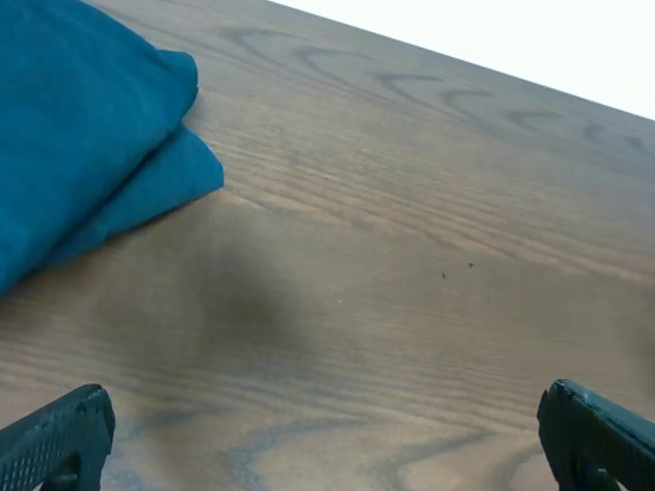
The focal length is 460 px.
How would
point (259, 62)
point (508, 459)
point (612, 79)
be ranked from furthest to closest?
point (612, 79)
point (259, 62)
point (508, 459)

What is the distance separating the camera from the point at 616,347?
46.3 centimetres

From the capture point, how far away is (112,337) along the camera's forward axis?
0.326m

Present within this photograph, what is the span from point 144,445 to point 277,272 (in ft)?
0.543

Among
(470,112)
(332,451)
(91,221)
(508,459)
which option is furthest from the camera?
(470,112)

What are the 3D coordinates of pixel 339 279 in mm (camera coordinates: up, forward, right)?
(-30, 409, 10)

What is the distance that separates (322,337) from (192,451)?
128mm

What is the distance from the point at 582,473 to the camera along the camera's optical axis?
82 millimetres

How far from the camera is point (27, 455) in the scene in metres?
0.068

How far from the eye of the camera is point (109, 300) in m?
0.340

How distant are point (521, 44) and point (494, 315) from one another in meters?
0.428

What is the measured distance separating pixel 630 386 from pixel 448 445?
0.220m

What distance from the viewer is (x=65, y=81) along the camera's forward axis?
0.287 meters

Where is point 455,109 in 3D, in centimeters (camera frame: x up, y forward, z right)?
(18.0, 60.1, 16.9)

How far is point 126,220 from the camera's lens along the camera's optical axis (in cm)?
32.3

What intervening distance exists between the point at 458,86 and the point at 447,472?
1.630 ft

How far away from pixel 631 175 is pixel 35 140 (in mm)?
715

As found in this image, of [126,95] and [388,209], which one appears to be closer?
[126,95]

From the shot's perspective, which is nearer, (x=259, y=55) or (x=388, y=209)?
(x=388, y=209)

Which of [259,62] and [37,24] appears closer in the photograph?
[37,24]

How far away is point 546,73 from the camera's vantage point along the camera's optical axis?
2.245 ft

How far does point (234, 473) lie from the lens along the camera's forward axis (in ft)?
0.997

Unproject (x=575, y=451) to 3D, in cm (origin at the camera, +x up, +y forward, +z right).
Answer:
(-3.8, 8.3, 4.6)
